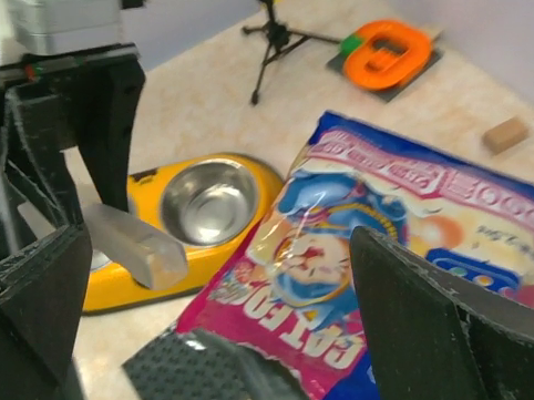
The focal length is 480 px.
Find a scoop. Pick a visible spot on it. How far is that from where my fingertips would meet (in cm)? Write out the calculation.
Where the fingertips would meet: at (216, 235), depth ~ 14.9 cm
Scoop: at (135, 245), depth ~ 24.8 cm
Ahead = object depth - fingertip depth = 24.8 - 14.9 = 9.9 cm
Right of the fingertips ~ -4.5 cm
Down from the fingertips ~ 1.9 cm
Total distance = sqrt(ahead**2 + right**2 + down**2) = sqrt(9.9**2 + (-4.5)**2 + 1.9**2) = 11.0 cm
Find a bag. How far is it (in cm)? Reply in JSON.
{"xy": [325, 260], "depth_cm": 41.4}
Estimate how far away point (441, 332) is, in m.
0.086
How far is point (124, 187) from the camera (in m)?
0.307
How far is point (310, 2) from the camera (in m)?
0.908
